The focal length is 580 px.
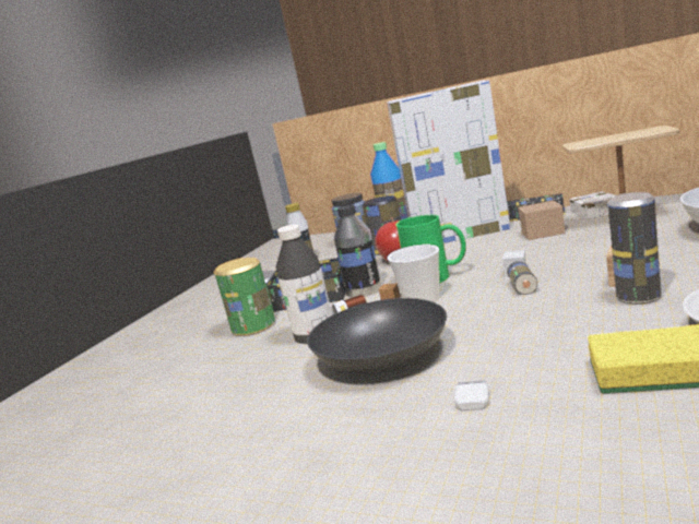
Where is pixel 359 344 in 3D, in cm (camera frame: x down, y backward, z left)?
(11.2, -78.7, -1.4)

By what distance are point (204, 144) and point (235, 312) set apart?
58.9cm

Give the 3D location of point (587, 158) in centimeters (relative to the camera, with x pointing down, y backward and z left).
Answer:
(-24.4, -137.4, -56.2)

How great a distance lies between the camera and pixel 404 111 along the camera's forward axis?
1109mm

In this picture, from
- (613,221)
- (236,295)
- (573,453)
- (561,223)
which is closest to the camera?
(573,453)

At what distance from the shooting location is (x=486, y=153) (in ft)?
3.73

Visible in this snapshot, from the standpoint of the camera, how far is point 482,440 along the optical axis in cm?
53.6

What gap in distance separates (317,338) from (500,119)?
2.935 feet

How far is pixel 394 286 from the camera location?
0.92 m

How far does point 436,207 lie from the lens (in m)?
1.16

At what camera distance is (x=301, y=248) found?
0.81m

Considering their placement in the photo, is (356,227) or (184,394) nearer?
(184,394)

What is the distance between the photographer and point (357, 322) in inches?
31.99

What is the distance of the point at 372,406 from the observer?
0.63 m

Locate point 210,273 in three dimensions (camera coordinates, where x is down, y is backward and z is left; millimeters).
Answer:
(26, -1334, 320)

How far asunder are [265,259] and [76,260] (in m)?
0.46

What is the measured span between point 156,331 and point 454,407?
63.3 cm

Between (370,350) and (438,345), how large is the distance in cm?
8.8

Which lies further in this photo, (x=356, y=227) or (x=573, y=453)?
(x=356, y=227)

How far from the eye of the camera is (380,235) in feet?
3.62

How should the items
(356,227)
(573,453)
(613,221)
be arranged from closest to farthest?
(573,453) → (613,221) → (356,227)

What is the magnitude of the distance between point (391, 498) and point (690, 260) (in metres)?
0.60

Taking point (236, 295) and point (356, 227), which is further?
point (356, 227)
